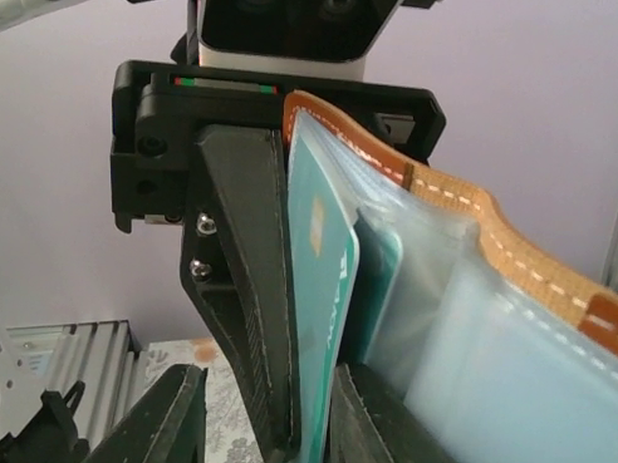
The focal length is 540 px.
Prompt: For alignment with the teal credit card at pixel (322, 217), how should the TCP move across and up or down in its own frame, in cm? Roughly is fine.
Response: right 1 cm, then up 2 cm

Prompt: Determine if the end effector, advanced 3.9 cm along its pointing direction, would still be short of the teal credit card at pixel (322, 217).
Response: nope

